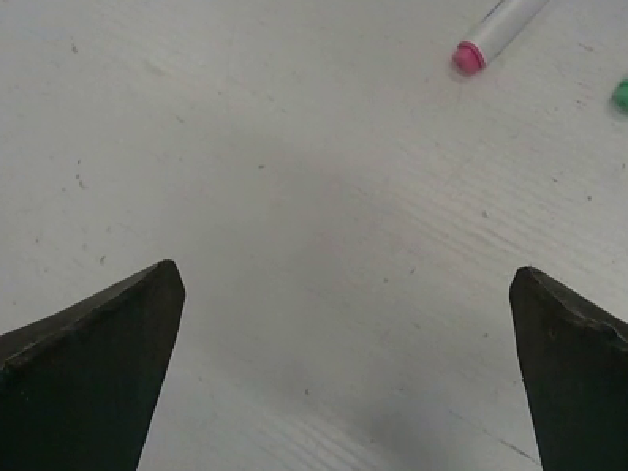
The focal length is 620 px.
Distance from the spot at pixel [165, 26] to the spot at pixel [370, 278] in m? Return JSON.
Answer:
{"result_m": 0.13}
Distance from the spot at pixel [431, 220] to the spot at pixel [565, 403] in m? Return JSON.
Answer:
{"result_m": 0.12}
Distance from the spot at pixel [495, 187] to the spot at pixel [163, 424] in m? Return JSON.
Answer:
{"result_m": 0.15}
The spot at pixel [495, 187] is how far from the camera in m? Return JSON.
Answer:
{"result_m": 0.22}
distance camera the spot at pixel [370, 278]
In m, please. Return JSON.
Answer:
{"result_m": 0.23}
